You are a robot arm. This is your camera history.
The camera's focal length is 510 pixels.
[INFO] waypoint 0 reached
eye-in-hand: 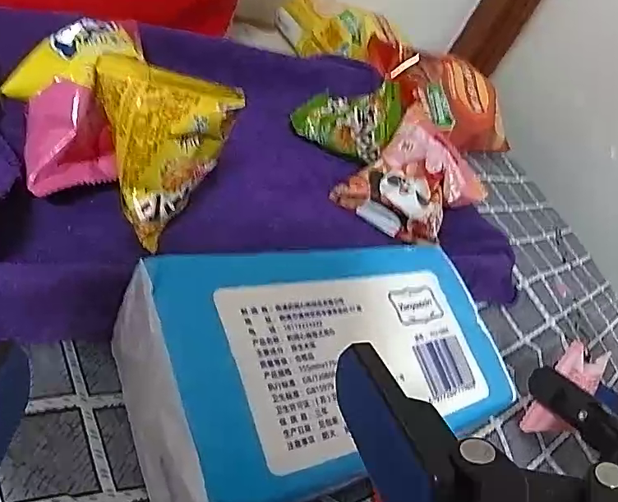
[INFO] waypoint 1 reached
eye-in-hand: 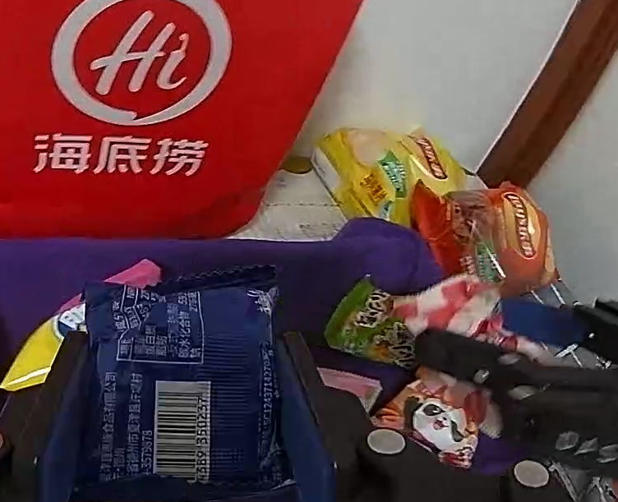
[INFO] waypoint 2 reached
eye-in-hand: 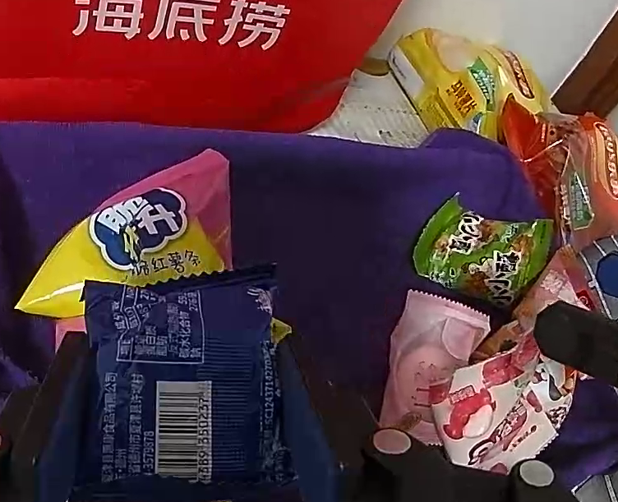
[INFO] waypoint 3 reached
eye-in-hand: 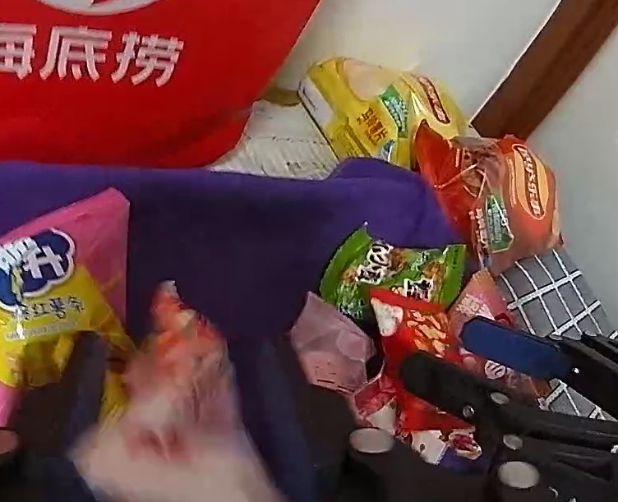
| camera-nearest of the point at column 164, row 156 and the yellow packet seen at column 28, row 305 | yellow packet seen at column 28, row 305 |
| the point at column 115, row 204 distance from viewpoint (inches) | 7.5 |
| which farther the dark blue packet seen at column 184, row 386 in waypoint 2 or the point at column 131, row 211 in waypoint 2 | point at column 131, row 211 in waypoint 2 |
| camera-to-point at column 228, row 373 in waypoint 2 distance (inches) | 4.3 |
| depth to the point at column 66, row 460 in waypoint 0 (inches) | 6.0 |
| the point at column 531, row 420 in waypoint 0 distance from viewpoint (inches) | 9.9 |
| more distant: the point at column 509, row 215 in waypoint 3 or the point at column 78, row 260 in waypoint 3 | point at column 509, row 215 in waypoint 3 |
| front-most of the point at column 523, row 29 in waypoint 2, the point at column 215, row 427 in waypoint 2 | point at column 215, row 427 in waypoint 2 |
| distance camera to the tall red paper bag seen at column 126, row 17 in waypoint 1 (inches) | 7.5 |
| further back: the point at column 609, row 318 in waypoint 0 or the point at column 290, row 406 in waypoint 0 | point at column 609, row 318 in waypoint 0 |
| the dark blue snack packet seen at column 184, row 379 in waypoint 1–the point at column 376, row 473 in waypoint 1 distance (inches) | 1.9 |
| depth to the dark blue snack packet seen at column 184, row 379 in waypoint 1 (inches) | 4.1 |
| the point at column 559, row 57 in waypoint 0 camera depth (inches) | 25.0 |
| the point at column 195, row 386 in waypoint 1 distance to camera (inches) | 4.1 |
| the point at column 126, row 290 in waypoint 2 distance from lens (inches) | 4.4 |
